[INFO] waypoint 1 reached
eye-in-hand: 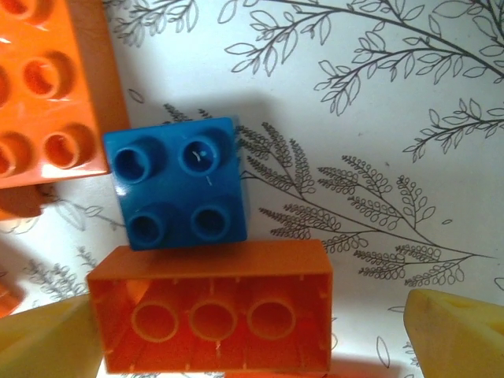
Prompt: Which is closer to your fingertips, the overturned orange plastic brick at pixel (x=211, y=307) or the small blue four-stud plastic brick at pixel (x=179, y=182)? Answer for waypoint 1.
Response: overturned orange plastic brick

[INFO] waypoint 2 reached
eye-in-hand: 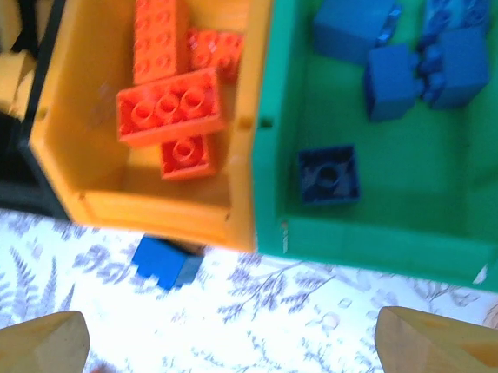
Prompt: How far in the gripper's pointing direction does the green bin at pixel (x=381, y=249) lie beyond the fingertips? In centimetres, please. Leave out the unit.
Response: 6.4

